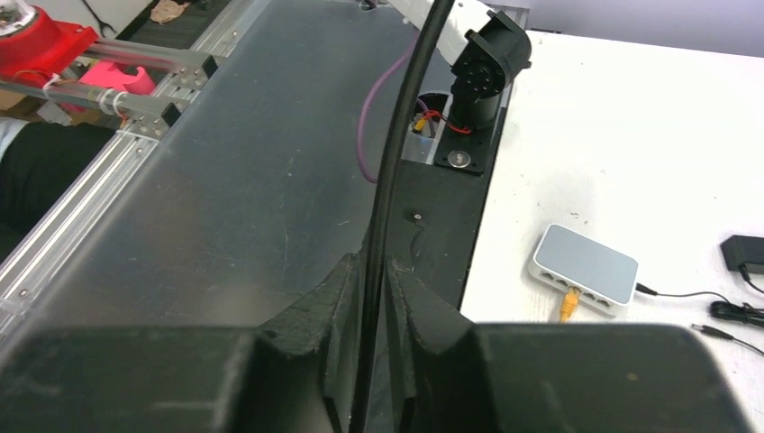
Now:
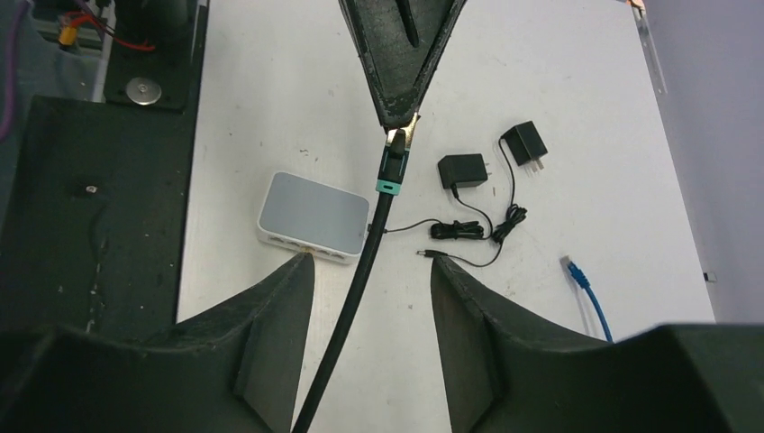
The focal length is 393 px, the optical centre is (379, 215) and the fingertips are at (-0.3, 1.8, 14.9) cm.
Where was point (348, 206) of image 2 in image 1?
[618, 261]
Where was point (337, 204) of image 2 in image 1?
[607, 257]
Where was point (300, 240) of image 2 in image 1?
[570, 279]
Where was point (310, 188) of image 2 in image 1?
[582, 241]
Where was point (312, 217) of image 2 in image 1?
[582, 263]
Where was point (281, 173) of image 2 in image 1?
[556, 225]
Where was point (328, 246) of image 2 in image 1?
[596, 290]
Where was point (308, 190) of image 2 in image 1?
[580, 242]
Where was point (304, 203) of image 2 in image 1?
[577, 251]
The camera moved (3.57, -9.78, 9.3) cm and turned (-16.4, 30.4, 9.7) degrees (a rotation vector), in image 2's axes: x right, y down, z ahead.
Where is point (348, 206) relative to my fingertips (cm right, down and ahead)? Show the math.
Same point in image 1: (618, 261)
Lens distortion: small
Without the rotation = (618, 261) rotated by (16.4, -30.4, -9.7) degrees = (381, 128)
Shift in y = 128 - 206 = -78 px
Pixels from centre = 128 - 215 = -87 px
Depth = (focal length * move down - pixels from centre * move ahead) / shift = (393 * (-9.78) - (-87) * 9.3) / (-78) = (-3843.54 - (-809.1)) / (-78) = -3034.44 / (-78) = 38.9 cm
Right of the camera = (x - centre x) * depth / focal length = (348 - 379) * 38.9 / 393 = -3.1 cm
Down from the camera = (y - centre y) * depth / focal length = (206 - 215) * 38.9 / 393 = -0.9 cm
Offset = (right, down, depth) - fingertips = (-3.1, -0.9, 38.9) - (-0.3, 1.8, 14.9) = (-2.8, -2.7, 24.0) cm
Between the fingers? no
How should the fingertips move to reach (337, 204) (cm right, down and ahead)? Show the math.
Same point in image 1: (607, 257)
Lens distortion: small
Without the rotation = (607, 257) rotated by (16.4, -30.4, -9.7) degrees = (373, 125)
Shift in y = 125 - 204 = -79 px
Pixels from centre = 125 - 215 = -90 px
Depth = (focal length * move down - pixels from centre * move ahead) / shift = (393 * (-9.78) - (-90) * 9.3) / (-79) = (-3843.54 - (-837)) / (-79) = -3006.54 / (-79) = 38.1 cm
Right of the camera = (x - centre x) * depth / focal length = (337 - 379) * 38.1 / 393 = -4.1 cm
Down from the camera = (y - centre y) * depth / focal length = (204 - 215) * 38.1 / 393 = -1.1 cm
Offset = (right, down, depth) - fingertips = (-4.1, -1.1, 38.1) - (-0.3, 1.8, 14.9) = (-3.8, -2.9, 23.2) cm
Between the fingers? no
